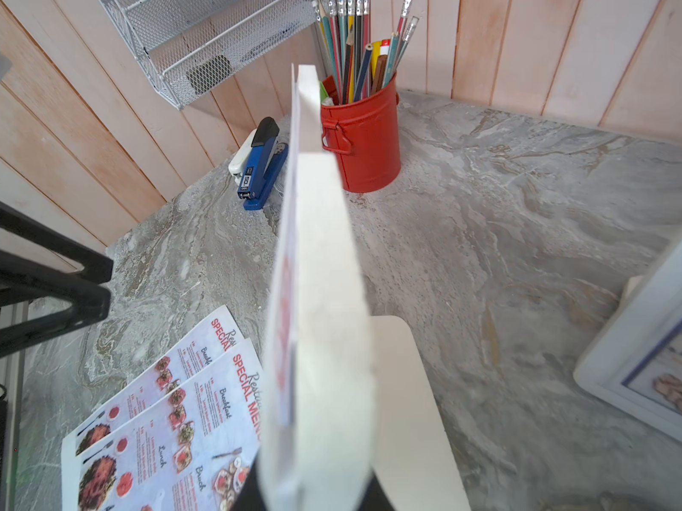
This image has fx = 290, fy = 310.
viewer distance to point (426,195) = 36cm
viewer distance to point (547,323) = 25cm
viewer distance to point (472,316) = 27cm
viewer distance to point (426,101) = 49cm
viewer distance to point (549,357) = 24cm
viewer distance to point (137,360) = 32cm
